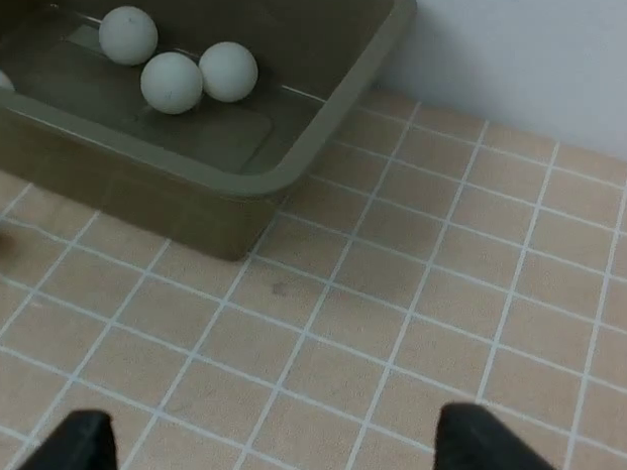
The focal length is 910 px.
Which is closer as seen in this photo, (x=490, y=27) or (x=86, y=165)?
(x=86, y=165)

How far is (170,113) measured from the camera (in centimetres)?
60.7

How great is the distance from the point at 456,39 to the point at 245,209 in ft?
0.74

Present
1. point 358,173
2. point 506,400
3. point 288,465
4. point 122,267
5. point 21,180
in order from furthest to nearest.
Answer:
1. point 358,173
2. point 21,180
3. point 122,267
4. point 506,400
5. point 288,465

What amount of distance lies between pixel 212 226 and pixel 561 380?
204mm

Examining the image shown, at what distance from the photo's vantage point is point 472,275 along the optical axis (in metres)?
0.55

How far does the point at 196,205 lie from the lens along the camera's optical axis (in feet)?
1.59

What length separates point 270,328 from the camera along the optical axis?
501 millimetres

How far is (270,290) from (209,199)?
74 mm

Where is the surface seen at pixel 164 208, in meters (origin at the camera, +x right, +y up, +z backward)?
(-0.083, 0.015, -0.505)

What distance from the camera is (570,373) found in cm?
50.3

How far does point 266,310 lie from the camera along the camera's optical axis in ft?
1.67

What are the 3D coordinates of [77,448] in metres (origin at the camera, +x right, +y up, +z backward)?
(-0.026, -0.024, -0.100)

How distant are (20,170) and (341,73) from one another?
22.2cm

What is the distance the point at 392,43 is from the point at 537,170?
148 millimetres

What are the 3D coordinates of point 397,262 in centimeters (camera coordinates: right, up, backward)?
(4.9, -1.6, -54.5)

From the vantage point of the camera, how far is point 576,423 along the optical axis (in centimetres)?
48.0

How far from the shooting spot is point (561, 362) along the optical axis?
19.95 inches

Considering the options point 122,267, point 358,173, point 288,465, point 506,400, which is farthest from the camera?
point 358,173

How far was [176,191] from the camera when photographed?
1.575ft

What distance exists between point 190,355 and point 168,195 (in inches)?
3.42

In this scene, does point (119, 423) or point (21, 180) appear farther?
point (21, 180)

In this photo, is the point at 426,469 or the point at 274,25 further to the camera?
the point at 274,25
